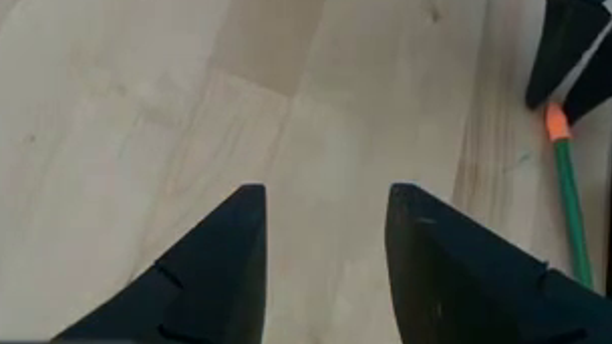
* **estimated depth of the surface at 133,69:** 31 cm.
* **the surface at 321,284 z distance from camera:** 31 cm.
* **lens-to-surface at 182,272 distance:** 8 cm.
